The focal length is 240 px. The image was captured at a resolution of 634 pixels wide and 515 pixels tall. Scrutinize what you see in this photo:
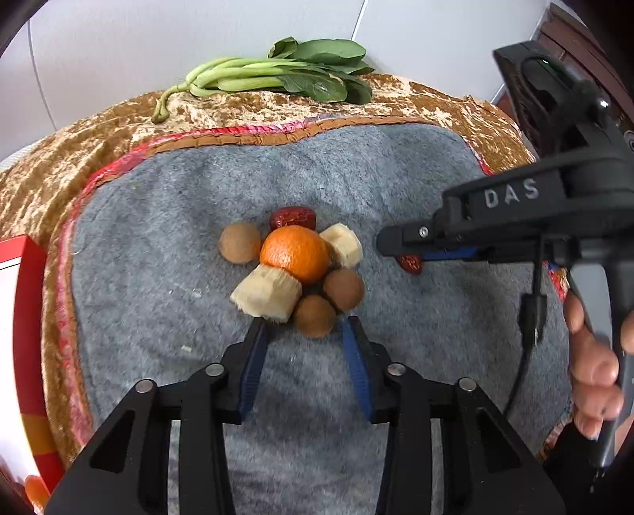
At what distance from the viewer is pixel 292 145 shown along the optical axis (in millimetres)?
172

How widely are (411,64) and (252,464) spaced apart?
47.0 cm

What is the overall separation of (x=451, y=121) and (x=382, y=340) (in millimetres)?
330

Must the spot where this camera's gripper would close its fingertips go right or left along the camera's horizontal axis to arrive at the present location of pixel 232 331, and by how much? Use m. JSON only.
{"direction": "left", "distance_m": 0.037}

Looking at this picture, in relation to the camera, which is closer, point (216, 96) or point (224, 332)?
point (224, 332)

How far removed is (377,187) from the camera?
0.538ft

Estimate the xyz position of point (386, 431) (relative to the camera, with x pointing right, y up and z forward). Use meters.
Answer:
(0.042, -0.089, 0.098)

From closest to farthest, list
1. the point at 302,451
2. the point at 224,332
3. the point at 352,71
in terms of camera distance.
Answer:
the point at 302,451
the point at 224,332
the point at 352,71

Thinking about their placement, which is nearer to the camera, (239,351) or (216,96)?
(239,351)

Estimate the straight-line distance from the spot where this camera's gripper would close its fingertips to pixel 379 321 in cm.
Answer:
4.4

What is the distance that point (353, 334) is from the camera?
98 mm

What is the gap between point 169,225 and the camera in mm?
125

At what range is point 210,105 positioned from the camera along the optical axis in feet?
0.623

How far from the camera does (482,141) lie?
0.810 ft

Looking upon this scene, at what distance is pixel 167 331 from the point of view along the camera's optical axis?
109mm

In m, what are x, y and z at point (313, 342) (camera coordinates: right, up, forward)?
(0.004, -0.043, 0.122)

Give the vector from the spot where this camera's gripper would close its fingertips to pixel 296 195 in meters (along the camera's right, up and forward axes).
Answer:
(-0.005, 0.077, 0.025)

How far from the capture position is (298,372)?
11.4 centimetres

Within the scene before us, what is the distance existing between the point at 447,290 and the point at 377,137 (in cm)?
13.3

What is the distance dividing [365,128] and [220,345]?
0.633 feet

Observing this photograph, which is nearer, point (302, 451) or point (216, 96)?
point (302, 451)

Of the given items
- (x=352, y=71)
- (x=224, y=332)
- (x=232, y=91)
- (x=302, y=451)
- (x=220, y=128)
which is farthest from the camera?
(x=232, y=91)

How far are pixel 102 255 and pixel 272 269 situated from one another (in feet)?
0.338

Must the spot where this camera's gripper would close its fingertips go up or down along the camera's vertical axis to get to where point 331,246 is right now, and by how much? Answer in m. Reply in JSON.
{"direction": "up", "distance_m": 0.042}

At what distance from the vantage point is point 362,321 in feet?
0.434

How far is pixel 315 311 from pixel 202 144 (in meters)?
0.134

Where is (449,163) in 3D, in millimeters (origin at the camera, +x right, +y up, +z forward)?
(145, 96, 200)
